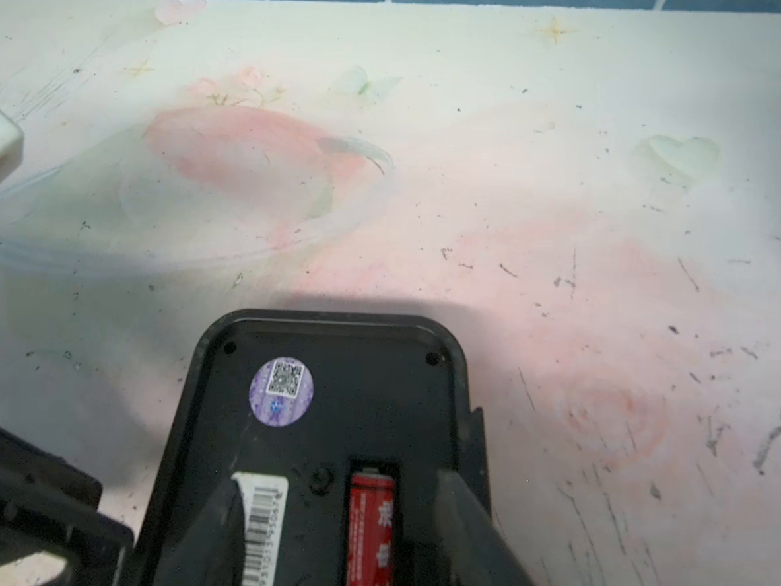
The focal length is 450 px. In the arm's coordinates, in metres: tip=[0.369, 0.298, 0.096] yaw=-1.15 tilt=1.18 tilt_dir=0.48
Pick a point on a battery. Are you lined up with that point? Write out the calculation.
Battery: pixel (370, 548)
Going straight down, the gripper lands at: (351, 535)
Gap right in the picture ≈ 0.005 m
Gap up in the picture ≈ -0.002 m
Picture right, in the arm's axes = (cos(yaw), sin(yaw)) = (cos(-1.15), sin(-1.15)) = (0.408, -0.913)
Picture up, in the arm's axes = (-sin(yaw), cos(yaw)) = (0.913, 0.408)
Move = gap right × picture right + gap up × picture up = 0.005 × (0.408, -0.913) + (-0.002) × (0.913, 0.408) = (0.000, -0.005) m
Goal = tip + move = (0.369, 0.298) + (0.000, -0.005) = (0.369, 0.293) m
Length of the move = √(0.000² + (-0.005)²) = 0.005 m
Lined up (within 0.02 m)? 0.005 < 0.02, so yes
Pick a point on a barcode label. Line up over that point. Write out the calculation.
Barcode label: pixel (261, 536)
Going straight down, the gripper lands at: (351, 535)
Gap right in the picture ≈ -0.026 m
Gap up in the picture ≈ 0.000 m
Picture right, in the arm's axes = (cos(yaw), sin(yaw)) = (cos(-1.15), sin(-1.15)) = (0.408, -0.913)
Picture up, in the arm's axes = (-sin(yaw), cos(yaw)) = (0.913, 0.408)
Move = gap right × picture right + gap up × picture up = -0.026 × (0.408, -0.913) + 0.000 × (0.913, 0.408) = (-0.011, 0.024) m
Goal = tip + move = (0.369, 0.298) + (-0.011, 0.024) = (0.358, 0.322) m
Length of the move = √((-0.011)² + 0.024²) = 0.026 m
Lined up already (within 0.02 m)? 0.026 ≥ 0.02, so no
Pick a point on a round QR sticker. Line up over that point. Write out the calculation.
Round QR sticker: pixel (283, 388)
Going straight down, the gripper lands at: (351, 535)
Gap right in the picture ≈ -0.022 m
Gap up in the picture ≈ 0.042 m
Picture right, in the arm's axes = (cos(yaw), sin(yaw)) = (cos(-1.15), sin(-1.15)) = (0.408, -0.913)
Picture up, in the arm's axes = (-sin(yaw), cos(yaw)) = (0.913, 0.408)
Move = gap right × picture right + gap up × picture up = -0.022 × (0.408, -0.913) + 0.042 × (0.913, 0.408) = (0.029, 0.037) m
Goal = tip + move = (0.369, 0.298) + (0.029, 0.037) = (0.398, 0.335) m
Length of the move = √(0.029² + 0.037²) = 0.047 m
Lined up already (within 0.02 m)? 0.047 ≥ 0.02, so no
